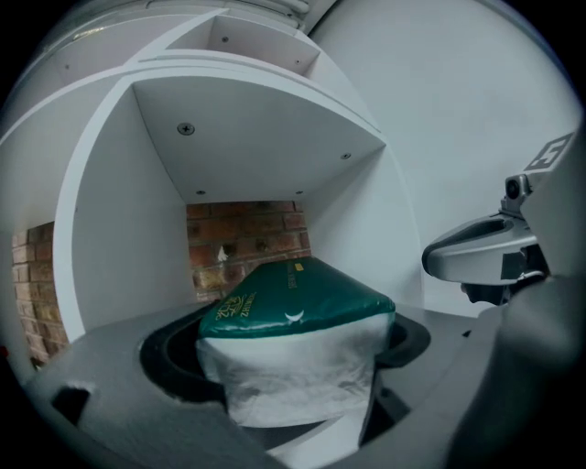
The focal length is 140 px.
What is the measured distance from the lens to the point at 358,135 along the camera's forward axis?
12.8 centimetres

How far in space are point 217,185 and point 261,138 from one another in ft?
0.36

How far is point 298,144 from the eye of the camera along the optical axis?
13.6 cm

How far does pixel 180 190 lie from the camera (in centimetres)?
16.9

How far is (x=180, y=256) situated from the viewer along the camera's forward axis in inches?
6.53

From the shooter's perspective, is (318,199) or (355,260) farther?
(318,199)

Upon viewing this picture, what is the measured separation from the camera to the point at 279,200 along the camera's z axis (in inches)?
11.99

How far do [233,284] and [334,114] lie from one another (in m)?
0.37

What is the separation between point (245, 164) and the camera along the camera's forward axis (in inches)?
6.08

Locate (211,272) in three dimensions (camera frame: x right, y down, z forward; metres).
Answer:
(-0.194, 0.092, 0.294)

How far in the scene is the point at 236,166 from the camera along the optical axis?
15.3 cm

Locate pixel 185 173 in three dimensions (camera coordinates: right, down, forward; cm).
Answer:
(-13.2, -7.4, 13.6)

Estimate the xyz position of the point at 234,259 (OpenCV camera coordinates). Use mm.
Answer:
(-146, 64, 325)

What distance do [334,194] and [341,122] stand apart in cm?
14.2

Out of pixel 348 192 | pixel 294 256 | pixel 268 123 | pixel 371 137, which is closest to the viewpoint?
pixel 268 123

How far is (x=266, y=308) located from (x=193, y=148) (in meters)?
0.15

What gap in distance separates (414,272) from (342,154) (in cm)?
18.0

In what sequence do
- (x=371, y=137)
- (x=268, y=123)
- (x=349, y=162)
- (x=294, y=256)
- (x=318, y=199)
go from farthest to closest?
(x=294, y=256)
(x=318, y=199)
(x=349, y=162)
(x=371, y=137)
(x=268, y=123)

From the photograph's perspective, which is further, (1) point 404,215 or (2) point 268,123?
(1) point 404,215

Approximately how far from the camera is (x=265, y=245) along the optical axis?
370 millimetres

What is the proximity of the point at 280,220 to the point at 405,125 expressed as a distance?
34.8 cm

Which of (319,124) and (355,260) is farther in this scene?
(355,260)

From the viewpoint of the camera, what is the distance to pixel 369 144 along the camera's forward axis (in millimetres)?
144
